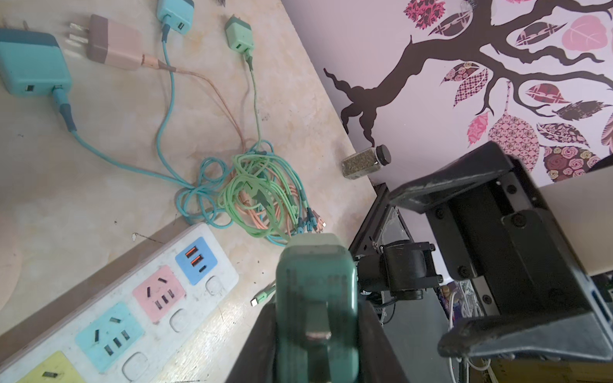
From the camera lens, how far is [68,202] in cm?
24.0

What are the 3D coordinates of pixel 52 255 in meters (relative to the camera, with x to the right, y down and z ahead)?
(-0.209, 0.048, 0.225)

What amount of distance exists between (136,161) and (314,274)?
0.283 meters

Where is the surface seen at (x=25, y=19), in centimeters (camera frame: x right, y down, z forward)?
(-27.0, -15.5, 24.6)

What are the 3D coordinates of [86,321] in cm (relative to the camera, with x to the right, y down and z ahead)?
(-16.6, 9.1, 20.9)

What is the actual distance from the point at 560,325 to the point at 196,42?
18.84 inches

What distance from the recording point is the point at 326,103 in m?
0.643

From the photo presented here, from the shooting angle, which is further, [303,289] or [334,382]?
[303,289]

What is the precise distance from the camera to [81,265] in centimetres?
23.7

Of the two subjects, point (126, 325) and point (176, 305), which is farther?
point (176, 305)

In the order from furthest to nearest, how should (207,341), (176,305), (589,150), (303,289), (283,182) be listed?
(589,150) → (283,182) → (207,341) → (176,305) → (303,289)

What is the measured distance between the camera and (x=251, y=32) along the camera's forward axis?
0.451m

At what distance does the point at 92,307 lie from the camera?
0.213 meters

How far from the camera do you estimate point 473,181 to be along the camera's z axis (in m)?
0.147

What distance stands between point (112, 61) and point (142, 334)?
262 millimetres

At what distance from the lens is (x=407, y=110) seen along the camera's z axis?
2.138ft

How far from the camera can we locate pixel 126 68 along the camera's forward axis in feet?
0.980

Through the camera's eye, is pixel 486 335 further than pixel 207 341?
No

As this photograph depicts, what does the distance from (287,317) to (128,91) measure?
0.328 m

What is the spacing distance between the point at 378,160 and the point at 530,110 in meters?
0.338

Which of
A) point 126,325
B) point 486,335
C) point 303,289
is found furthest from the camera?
point 126,325

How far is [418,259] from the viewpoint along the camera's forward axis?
1.401 ft

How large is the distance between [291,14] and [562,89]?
0.647 m
